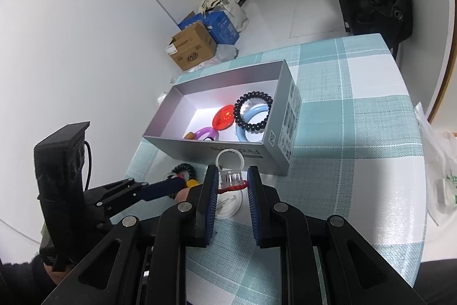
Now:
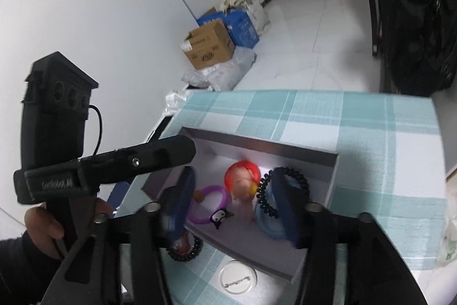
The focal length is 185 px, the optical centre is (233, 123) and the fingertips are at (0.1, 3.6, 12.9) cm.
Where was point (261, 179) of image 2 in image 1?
[235, 104]
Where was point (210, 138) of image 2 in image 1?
[195, 90]
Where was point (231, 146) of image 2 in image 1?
[211, 91]
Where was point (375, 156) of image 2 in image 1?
[330, 76]
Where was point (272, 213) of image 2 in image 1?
[248, 127]
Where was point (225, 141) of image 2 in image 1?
[205, 87]
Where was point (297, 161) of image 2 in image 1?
[260, 82]
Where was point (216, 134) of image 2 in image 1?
[199, 82]
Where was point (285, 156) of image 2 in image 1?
[251, 81]
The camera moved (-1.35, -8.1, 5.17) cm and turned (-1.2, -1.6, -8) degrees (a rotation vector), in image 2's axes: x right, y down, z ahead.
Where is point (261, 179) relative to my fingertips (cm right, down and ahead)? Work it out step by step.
Same point in image 1: (235, 104)
Lens distortion: small
With the camera's turn undone = (235, 104) rotated by (1.2, 1.6, 8) degrees = (243, 101)
Shift in y = 101 - 179 = -78 px
Pixels from centre = 101 - 123 = -22 px
Depth = (focal length * move down - pixels from centre * move ahead) / shift = (185 * (-8.1) - (-22) * 5.17) / (-78) = (-1498.5 - (-113.74)) / (-78) = -1384.76 / (-78) = 17.8 cm
Right of the camera ~ 2.8 cm
Down from the camera ~ 5.6 cm
Offset = (right, down, depth) - fingertips = (2.8, 5.6, 17.8) - (0.1, 3.6, 12.9) = (2.7, 2.0, 4.9) cm
Between the fingers? no
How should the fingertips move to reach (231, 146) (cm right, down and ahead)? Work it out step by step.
Same point in image 1: (211, 91)
Lens distortion: small
With the camera's turn undone = (211, 91) rotated by (1.2, 1.6, 8) degrees = (221, 85)
Shift in y = 85 - 146 = -61 px
Pixels from centre = 85 - 123 = -38 px
Depth = (focal length * move down - pixels from centre * move ahead) / shift = (185 * (-8.1) - (-38) * 5.17) / (-61) = (-1498.5 - (-196.46)) / (-61) = -1302.04 / (-61) = 21.3 cm
Right of the camera = (x - centre x) * depth / focal length = (231 - 233) * 21.3 / 185 = -0.2 cm
Down from the camera = (y - centre y) * depth / focal length = (146 - 123) * 21.3 / 185 = 2.6 cm
Offset = (right, down, depth) - fingertips = (-0.2, 2.6, 21.3) - (0.1, 3.6, 12.9) = (-0.3, -1.0, 8.4) cm
Between the fingers? no
